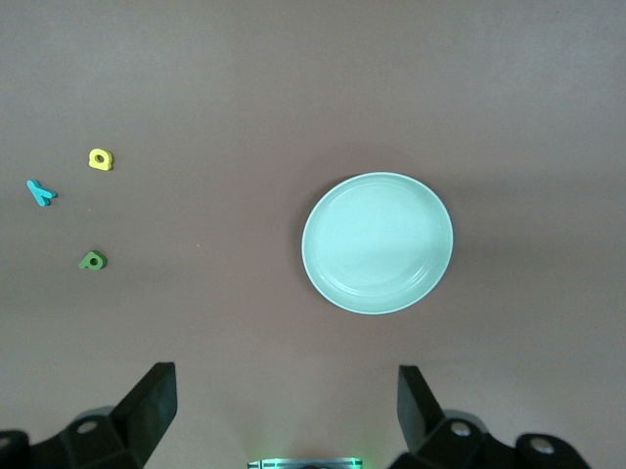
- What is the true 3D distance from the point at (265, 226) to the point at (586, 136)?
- roughly 16.7 in
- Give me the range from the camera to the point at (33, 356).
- Approximately 22.2 in.
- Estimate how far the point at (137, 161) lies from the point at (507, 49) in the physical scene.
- Looks like 18.4 in.
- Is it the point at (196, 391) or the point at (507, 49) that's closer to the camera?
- Pretty sure it's the point at (507, 49).
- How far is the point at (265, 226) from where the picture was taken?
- The point at (265, 226) sits about 19.9 in away.
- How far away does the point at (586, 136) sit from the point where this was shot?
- It's 18.6 in away.
